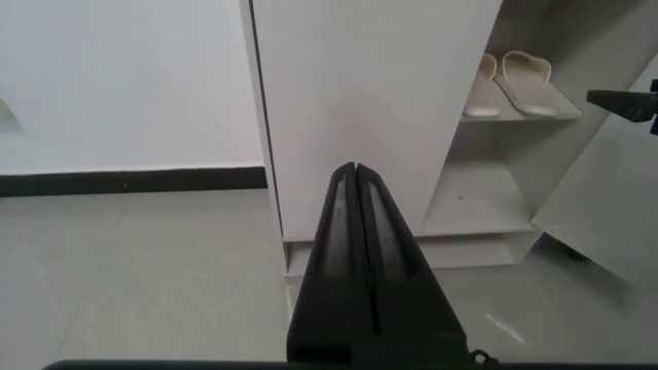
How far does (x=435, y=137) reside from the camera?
0.467m

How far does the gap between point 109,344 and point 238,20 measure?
25.65 inches

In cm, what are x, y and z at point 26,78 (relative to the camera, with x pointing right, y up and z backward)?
(-58.4, 21.5, -64.2)

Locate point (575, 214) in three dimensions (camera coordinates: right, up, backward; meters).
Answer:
(0.458, -0.047, -0.604)

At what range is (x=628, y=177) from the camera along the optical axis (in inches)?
19.85

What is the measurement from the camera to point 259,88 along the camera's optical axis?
15.25 inches

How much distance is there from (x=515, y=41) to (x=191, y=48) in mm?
633

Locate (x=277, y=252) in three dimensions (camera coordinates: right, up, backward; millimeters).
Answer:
(-112, -144, -756)

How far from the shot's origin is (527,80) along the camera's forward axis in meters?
0.598

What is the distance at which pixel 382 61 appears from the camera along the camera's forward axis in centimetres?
38.1

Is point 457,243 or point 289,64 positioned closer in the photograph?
point 289,64

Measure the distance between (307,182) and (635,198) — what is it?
0.510m

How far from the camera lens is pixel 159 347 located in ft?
2.045

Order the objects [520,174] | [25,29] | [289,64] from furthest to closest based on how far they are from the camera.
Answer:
[520,174] > [25,29] > [289,64]

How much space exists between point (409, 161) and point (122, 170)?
68.6 cm

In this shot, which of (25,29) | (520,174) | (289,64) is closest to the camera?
(289,64)

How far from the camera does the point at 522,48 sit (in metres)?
0.664

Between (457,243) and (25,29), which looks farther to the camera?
(457,243)

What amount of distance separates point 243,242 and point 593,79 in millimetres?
727

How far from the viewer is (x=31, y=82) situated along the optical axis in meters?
0.646

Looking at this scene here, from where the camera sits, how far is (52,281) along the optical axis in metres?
0.699

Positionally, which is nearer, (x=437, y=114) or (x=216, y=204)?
(x=437, y=114)

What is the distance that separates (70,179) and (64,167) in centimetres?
3.1
